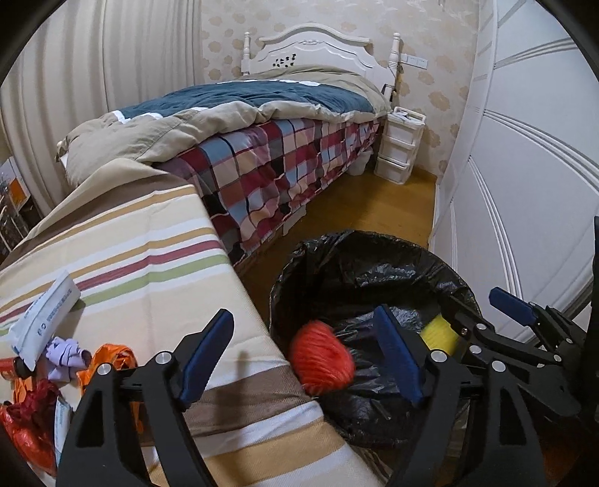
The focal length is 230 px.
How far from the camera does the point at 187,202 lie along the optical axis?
23.7cm

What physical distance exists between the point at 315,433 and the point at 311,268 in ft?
0.654

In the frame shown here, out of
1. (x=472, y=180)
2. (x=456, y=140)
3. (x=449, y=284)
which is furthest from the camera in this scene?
(x=456, y=140)

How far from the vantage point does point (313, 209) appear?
132.1 centimetres

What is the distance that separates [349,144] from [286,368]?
46.62 inches

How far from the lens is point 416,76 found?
4.182 ft

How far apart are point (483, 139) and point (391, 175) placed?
1.042 meters

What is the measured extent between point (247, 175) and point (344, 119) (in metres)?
0.601

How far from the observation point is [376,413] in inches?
9.37

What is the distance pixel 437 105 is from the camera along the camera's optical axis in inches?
52.93

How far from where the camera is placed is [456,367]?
61mm

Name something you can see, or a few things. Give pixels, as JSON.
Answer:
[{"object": "blurred red foam net", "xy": [322, 361]}]

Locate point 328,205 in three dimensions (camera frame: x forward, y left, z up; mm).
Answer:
(1366, -167, 280)

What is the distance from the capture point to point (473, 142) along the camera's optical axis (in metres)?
0.740

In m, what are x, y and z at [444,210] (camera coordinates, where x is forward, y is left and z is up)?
(1.023, -0.755, 0.215)

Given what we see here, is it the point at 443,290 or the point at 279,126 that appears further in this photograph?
the point at 279,126

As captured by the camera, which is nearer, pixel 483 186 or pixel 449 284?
pixel 449 284

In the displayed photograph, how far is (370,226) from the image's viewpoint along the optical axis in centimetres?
126.0
